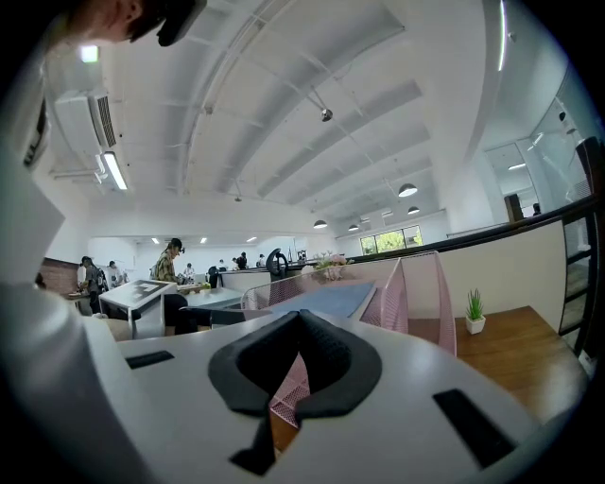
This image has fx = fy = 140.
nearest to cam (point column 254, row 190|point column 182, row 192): point column 182, row 192
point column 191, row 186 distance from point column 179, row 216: 96 cm
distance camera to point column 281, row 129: 236 cm
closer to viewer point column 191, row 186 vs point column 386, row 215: point column 191, row 186
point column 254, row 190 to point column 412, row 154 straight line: 512 cm
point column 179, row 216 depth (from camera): 344 cm
